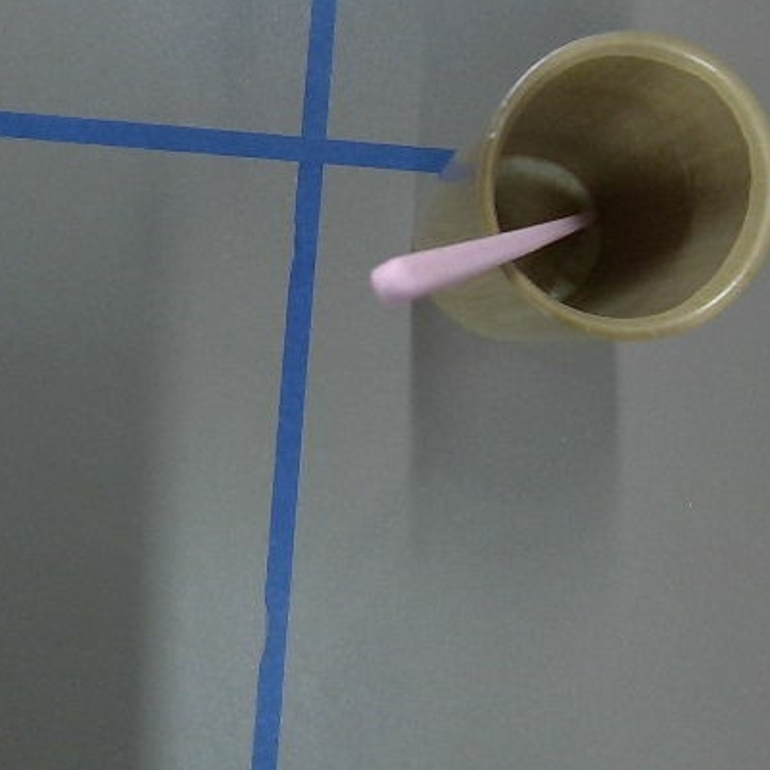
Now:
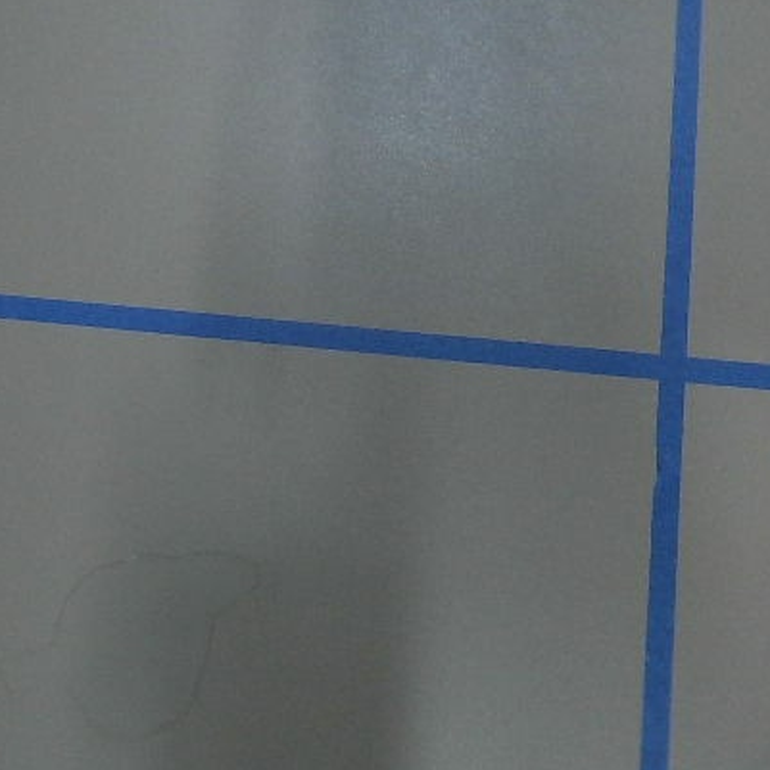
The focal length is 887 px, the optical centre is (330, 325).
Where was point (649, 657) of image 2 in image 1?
[282, 418]
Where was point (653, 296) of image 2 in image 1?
[297, 81]
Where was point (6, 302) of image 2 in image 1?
out of view
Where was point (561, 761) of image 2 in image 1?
[200, 513]
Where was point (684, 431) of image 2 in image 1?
[321, 210]
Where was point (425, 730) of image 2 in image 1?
[73, 493]
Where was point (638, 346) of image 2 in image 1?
[281, 129]
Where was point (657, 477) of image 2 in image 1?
[295, 254]
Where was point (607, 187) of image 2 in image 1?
out of view
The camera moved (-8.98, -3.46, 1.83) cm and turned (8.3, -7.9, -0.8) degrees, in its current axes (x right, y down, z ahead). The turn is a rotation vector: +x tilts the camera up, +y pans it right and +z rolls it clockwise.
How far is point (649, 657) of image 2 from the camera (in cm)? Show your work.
In image 1: (282, 418)
Lens distortion: small
With the camera's turn undone = (282, 418) rotated by (-8.3, 7.9, 0.8) degrees = (403, 552)
Shift in x = 403 - 649 = -246 px
Pixels from centre = 403 - 330 = 73 px
Depth = (focal length * move right - pixels from centre * move ahead) / shift = (887 * (-8.98) - 73 * 1.83) / (-246) = (-7965.26 - 133.59) / (-246) = -8098.85 / (-246) = 32.9 cm
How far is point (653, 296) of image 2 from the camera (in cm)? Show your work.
In image 1: (297, 81)
Lens distortion: small
With the camera's turn undone = (297, 81) rotated by (-8.3, 7.9, 0.8) degrees = (421, 215)
Shift in x = 421 - 653 = -232 px
Pixels from centre = 421 - 330 = 91 px
Depth = (focal length * move right - pixels from centre * move ahead) / shift = (887 * (-8.98) - 91 * 1.83) / (-232) = (-7965.26 - 166.53) / (-232) = -8131.79 / (-232) = 35.1 cm
